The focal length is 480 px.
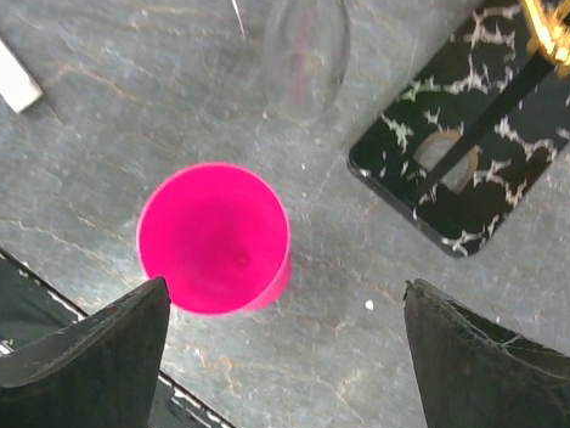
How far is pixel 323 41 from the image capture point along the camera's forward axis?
0.27m

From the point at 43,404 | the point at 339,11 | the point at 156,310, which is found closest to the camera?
the point at 43,404

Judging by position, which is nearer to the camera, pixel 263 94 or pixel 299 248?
pixel 299 248

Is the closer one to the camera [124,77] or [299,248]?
[299,248]

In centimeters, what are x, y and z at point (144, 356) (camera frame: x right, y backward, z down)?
(-3.7, -12.3, 3.8)

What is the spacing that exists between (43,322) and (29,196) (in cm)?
11.6

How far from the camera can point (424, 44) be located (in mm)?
454

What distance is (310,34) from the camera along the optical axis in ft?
0.86

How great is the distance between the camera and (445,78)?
426mm

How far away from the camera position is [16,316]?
0.41 meters

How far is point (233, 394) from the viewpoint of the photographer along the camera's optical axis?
395 mm

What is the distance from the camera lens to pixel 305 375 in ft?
1.30

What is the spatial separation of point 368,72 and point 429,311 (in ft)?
1.20

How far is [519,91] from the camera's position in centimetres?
21.7

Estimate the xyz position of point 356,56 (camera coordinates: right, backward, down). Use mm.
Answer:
(68, -454, -148)

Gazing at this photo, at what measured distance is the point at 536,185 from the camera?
16.66 inches

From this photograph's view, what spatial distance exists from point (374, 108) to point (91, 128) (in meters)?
0.26

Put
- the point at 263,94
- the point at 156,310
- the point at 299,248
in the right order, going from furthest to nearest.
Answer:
the point at 263,94
the point at 299,248
the point at 156,310

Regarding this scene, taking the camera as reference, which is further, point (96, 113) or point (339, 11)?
point (96, 113)

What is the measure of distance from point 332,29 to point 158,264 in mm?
161

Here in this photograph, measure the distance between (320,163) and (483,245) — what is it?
15.7cm

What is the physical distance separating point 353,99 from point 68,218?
0.28 m

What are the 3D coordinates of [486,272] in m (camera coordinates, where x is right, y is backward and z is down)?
(0.176, -0.409, 0.052)
